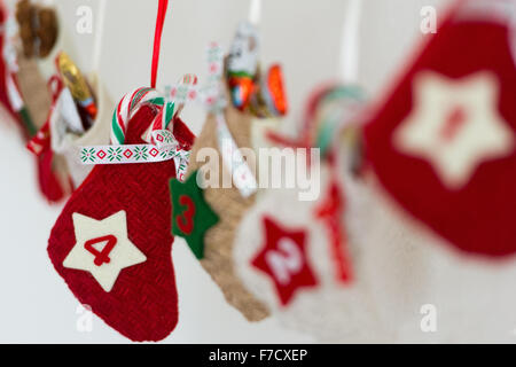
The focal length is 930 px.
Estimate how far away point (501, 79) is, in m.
0.407
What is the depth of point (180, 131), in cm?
62.2
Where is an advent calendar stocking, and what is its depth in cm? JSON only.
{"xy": [310, 242], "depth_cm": 46.2}
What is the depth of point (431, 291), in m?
0.515
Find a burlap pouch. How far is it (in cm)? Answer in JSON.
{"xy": [227, 216], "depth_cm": 53.7}
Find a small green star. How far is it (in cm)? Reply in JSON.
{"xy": [190, 213], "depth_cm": 55.5}
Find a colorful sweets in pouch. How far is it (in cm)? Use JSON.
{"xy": [78, 88], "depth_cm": 67.2}
